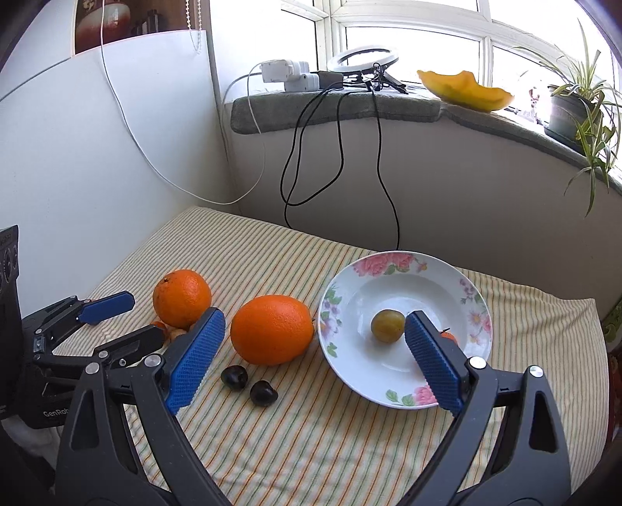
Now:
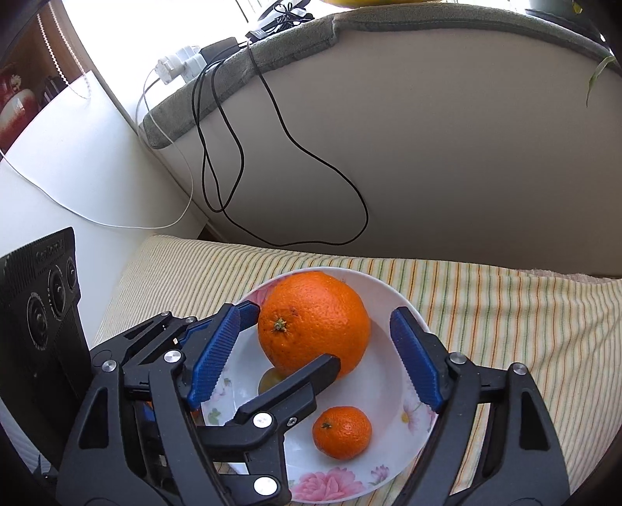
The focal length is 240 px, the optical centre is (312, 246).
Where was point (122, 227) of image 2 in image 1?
[177, 187]
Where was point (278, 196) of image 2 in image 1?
[334, 212]
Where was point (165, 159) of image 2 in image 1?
[232, 144]
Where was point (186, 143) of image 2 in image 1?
[272, 139]
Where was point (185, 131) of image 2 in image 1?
[276, 129]
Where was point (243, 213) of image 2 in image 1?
[290, 218]
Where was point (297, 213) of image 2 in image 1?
[343, 231]
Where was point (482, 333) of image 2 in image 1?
[496, 308]
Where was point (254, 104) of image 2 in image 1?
[358, 135]
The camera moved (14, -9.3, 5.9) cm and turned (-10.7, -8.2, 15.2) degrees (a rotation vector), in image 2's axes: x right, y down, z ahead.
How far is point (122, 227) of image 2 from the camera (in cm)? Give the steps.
Same point in image 1: (177, 187)
Lens distortion: too large to triangulate
Estimated depth ≈ 38.2 cm
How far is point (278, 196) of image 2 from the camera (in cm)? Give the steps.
Same point in image 1: (334, 212)
Lens distortion: small
Without the rotation = (334, 212) rotated by (10.7, 8.2, -15.2) degrees = (354, 154)
Parallax in x = 354 − 278 = 76 px
Pixels from centre = 354 − 312 = 42 px
Depth = (focal length × move right − pixels from centre × move ahead) / parallax = (240 × 14 − 42 × 5.9) / 76 = (3360 − 247.8) / 76 = 3112.2 / 76 = 40.9 cm
